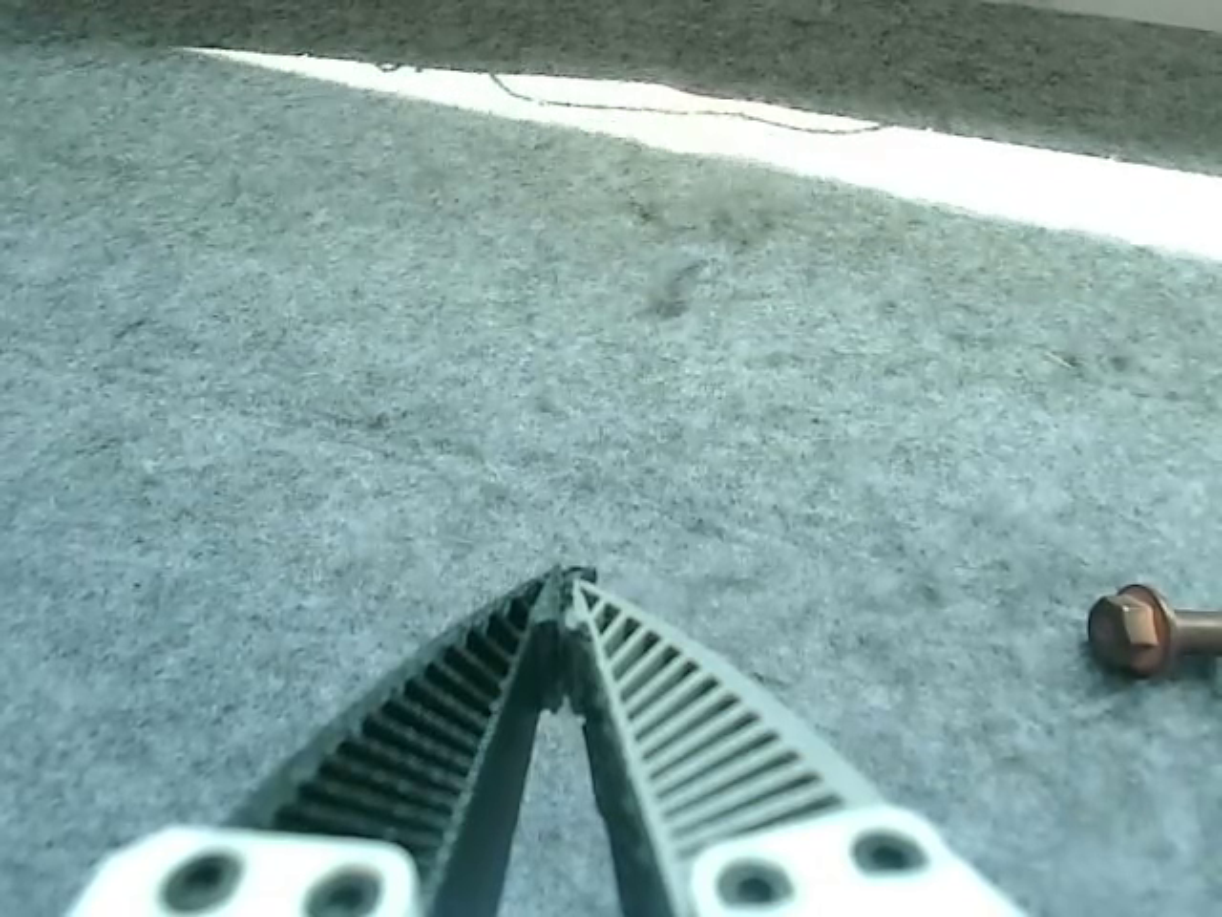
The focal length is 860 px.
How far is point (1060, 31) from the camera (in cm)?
37.0
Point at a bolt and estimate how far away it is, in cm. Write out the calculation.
Position in the image: (1138, 635)
Endpoints: (1140, 677), (1166, 603)
Size in pixels = sqrt((1166 - 1140)^2 + (677 - 603)^2) = 78 px
Physical size ≈ 1.7 cm
Distance = focal length * physical size / size in pixels = 860 * 1.7 / 78 = 18.7 cm
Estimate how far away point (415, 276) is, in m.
0.280
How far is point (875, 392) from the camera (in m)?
0.248
